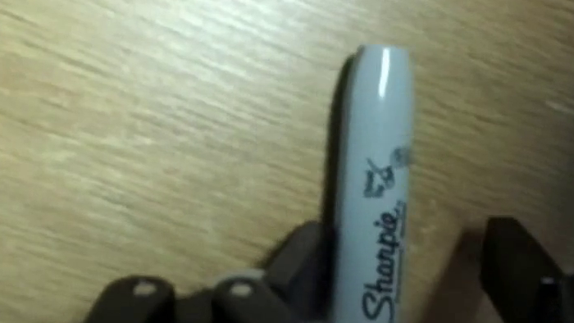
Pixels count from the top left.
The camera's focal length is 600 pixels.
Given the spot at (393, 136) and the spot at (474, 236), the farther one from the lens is the spot at (474, 236).
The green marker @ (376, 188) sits 157 mm from the camera.
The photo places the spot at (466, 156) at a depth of 184 mm.
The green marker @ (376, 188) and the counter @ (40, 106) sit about 90 mm from each other.
